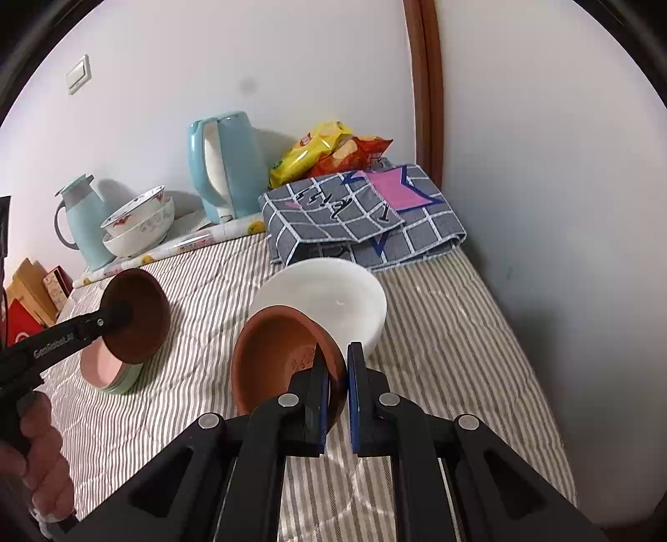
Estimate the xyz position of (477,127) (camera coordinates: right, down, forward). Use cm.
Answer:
(25.1, -28.3, 35.2)

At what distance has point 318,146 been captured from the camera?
41.8 centimetres

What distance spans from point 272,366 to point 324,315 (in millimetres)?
131

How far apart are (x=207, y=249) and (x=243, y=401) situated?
0.374 m

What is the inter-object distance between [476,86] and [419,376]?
0.467 m

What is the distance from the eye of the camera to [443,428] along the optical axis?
2.66 inches

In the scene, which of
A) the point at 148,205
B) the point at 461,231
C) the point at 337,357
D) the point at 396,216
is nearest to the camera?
the point at 337,357

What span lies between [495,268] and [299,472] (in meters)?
0.457

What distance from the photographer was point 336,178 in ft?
1.204

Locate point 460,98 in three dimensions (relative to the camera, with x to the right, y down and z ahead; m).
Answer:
(0.235, -0.358, 0.357)

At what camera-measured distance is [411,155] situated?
0.562 meters

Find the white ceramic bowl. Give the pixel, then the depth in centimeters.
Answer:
(334, 292), 26.1 centimeters

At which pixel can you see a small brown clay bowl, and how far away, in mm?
[284,359], 133 mm

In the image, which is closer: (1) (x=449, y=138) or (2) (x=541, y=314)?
(2) (x=541, y=314)

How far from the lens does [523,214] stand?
1.026 feet

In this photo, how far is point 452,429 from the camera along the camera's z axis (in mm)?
65

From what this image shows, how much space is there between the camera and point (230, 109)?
1.382 feet

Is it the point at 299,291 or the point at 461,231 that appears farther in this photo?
the point at 461,231

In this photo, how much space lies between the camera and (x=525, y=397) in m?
0.183
